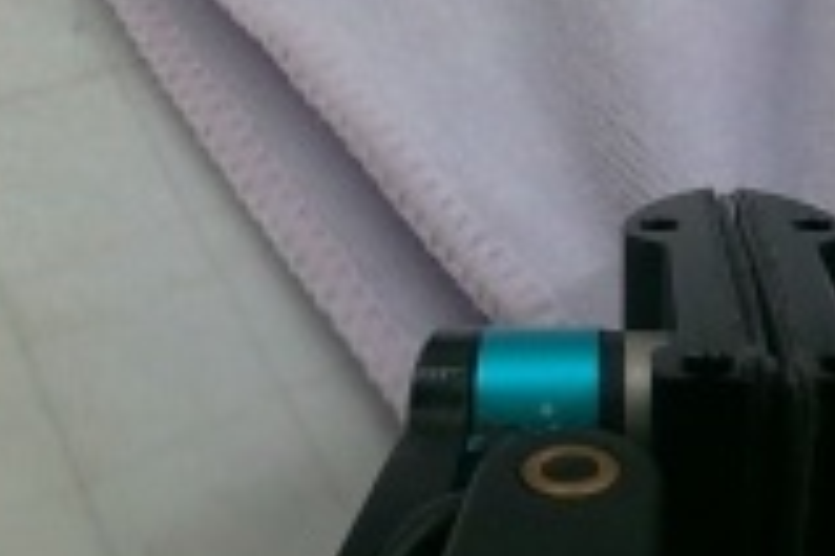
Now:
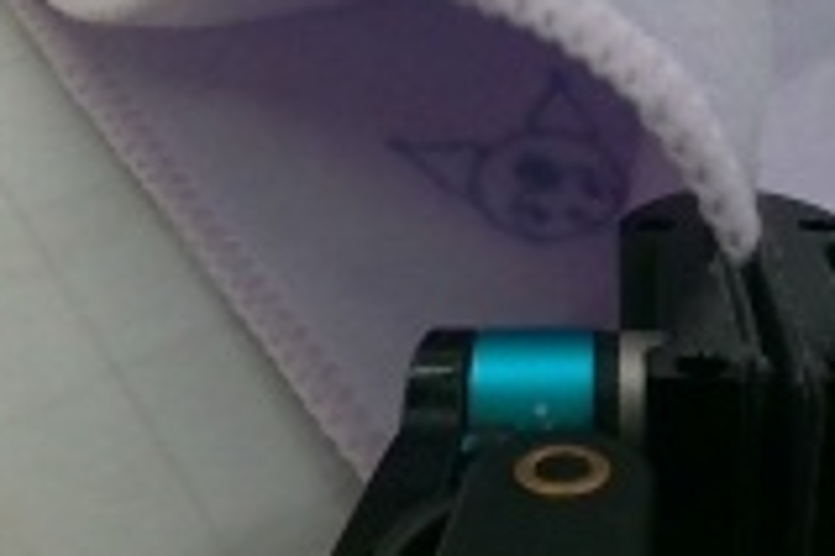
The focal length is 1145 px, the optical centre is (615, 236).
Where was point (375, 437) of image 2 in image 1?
hidden
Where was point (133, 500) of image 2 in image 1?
[298, 534]
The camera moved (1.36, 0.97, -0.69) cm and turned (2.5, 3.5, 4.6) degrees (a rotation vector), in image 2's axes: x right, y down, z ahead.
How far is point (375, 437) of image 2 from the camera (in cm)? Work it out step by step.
Same point in image 1: hidden, so can't triangulate
Depth ≈ 11.6 cm
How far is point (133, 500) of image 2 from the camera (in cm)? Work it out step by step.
Same point in image 1: (298, 534)
Lens distortion: small
Without the rotation = (298, 534) rotated by (-2.5, -3.5, -4.6) degrees = (245, 622)
Disparity in y = 622 − 500 = 122 px
Pixels from centre = 622 − 236 = 386 px
Depth = (focal length × move down − pixels from centre × move ahead) / disparity = (1145 × 0.97 − 386 × (-0.69)) / 122 = (1110.65 − (-266.34)) / 122 = 1376.99 / 122 = 11.3 cm
